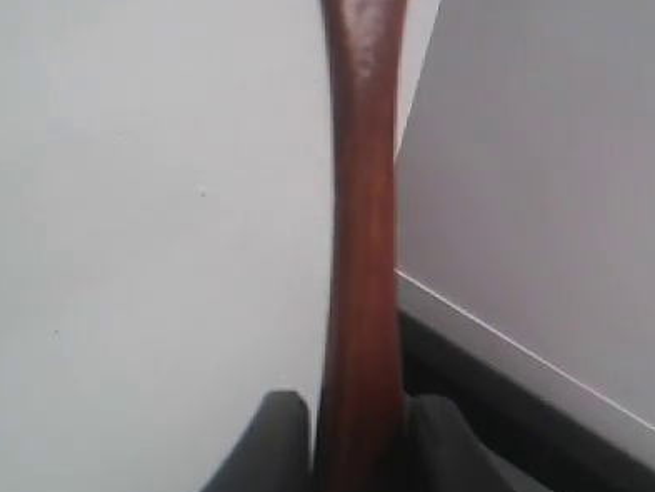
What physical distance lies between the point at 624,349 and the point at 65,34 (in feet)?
2.017

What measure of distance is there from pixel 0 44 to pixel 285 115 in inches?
7.05

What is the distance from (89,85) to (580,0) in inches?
19.17

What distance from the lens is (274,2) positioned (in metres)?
0.378

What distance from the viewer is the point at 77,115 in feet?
1.012

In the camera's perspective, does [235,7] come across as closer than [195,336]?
Yes

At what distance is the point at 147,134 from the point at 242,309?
0.528ft

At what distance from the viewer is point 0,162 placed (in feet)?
0.945

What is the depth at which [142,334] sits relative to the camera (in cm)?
40.6

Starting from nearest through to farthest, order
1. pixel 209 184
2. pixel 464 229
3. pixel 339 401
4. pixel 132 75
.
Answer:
1. pixel 339 401
2. pixel 132 75
3. pixel 209 184
4. pixel 464 229

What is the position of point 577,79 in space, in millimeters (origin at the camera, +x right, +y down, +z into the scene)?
(212, -141, 693)

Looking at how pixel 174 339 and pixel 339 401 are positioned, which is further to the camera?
pixel 174 339

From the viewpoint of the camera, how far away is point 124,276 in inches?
14.67

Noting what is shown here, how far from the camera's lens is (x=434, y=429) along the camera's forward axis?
102 mm

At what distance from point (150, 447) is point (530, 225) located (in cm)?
44.2

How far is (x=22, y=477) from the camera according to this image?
0.377 meters

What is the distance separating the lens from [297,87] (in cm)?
42.5

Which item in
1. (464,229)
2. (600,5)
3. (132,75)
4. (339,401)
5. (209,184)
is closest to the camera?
(339,401)

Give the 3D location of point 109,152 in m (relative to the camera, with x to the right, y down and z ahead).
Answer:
(-0.086, -0.037, 0.331)

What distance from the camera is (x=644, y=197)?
0.691 m

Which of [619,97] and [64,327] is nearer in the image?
[64,327]

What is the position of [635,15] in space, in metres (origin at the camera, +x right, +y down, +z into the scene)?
(0.243, -0.181, 0.646)

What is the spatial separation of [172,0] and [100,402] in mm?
193
